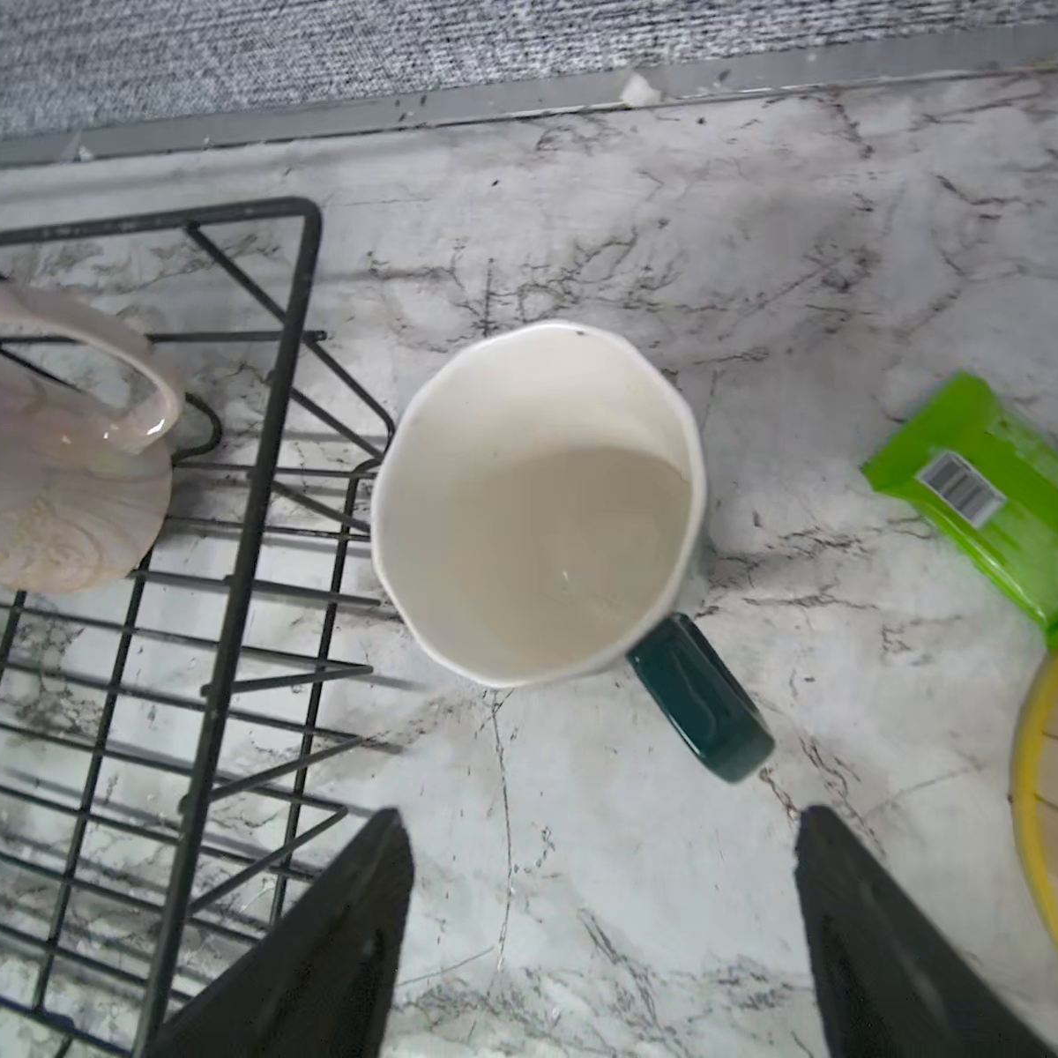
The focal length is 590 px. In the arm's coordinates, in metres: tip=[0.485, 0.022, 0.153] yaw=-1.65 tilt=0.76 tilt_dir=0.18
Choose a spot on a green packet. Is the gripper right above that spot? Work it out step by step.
Green packet: at (1044, 526)
Spot straight below the gripper: (690, 756)
Gap right in the picture ≈ 0.119 m
Gap up in the picture ≈ 0.073 m
Picture right, in the arm's axes = (cos(yaw), sin(yaw)) = (cos(-1.65), sin(-1.65)) = (-0.079, -0.997)
Picture up, in the arm's axes = (-sin(yaw), cos(yaw)) = (0.997, -0.079)
Move = gap right × picture right + gap up × picture up = 0.119 × (-0.079, -0.997) + 0.073 × (0.997, -0.079) = (0.063, -0.124) m
Target = tip + move = (0.485, 0.022) + (0.063, -0.124) = (0.548, -0.102) m
Distance to move = √(0.063² + (-0.124)²) = 0.139 m
Lined up (within 0.02 m)? 0.139 ≥ 0.02, so no
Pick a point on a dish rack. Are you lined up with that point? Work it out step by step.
Dish rack: at (21, 905)
Spot straight below the gripper: (690, 756)
Gap right in the picture ≈ -0.328 m
Gap up in the picture ≈ -0.077 m
Picture right, in the arm's axes = (cos(yaw), sin(yaw)) = (cos(-1.65), sin(-1.65)) = (-0.079, -0.997)
Picture up, in the arm's axes = (-sin(yaw), cos(yaw)) = (0.997, -0.079)
Move = gap right × picture right + gap up × picture up = -0.328 × (-0.079, -0.997) + (-0.077) × (0.997, -0.079) = (-0.051, 0.333) m
Target = tip + move = (0.485, 0.022) + (-0.051, 0.333) = (0.434, 0.355) m
Distance to move = √((-0.051)² + 0.333²) = 0.337 m
Lined up (within 0.02 m)? 0.337 ≥ 0.02, so no
